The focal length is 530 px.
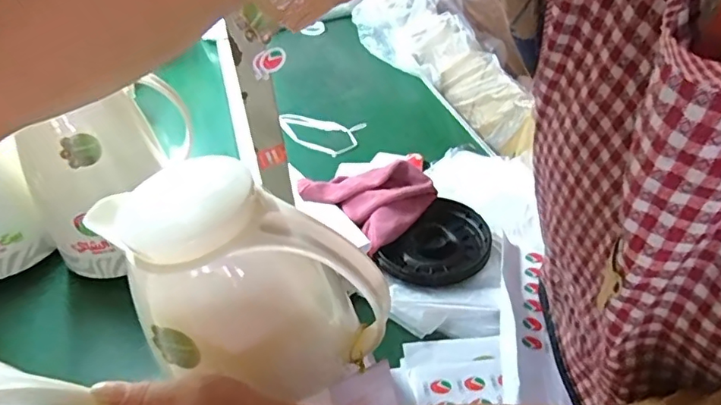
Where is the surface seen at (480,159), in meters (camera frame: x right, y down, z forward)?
(0.174, -0.062, 0.765)

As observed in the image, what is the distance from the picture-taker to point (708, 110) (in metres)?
0.153

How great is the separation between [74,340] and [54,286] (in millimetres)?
74

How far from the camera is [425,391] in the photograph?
490mm

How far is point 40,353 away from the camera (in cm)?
61.0

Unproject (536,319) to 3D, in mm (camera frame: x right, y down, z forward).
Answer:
(177, 118, 528)

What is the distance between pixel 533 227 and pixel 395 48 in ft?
1.921

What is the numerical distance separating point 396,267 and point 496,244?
0.127m

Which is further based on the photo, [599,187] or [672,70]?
[599,187]

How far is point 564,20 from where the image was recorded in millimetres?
254

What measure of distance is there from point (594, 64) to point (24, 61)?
0.904 ft

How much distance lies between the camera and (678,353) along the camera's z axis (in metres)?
0.241

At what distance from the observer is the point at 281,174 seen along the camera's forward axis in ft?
1.802

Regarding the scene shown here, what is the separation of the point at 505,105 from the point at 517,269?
32.7 cm

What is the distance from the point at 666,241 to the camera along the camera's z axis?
0.626 ft

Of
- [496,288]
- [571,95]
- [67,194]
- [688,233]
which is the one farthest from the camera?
[67,194]

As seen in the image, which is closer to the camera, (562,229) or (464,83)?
(562,229)

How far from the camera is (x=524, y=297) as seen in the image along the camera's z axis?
0.548 metres

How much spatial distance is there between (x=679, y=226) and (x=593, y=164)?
8.8 centimetres

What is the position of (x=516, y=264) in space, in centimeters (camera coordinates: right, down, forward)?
(17.5, 6.9, 58.9)

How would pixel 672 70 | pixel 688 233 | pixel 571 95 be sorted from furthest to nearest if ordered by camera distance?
pixel 571 95 → pixel 688 233 → pixel 672 70

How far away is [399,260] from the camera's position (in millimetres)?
636

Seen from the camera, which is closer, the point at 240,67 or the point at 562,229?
the point at 562,229
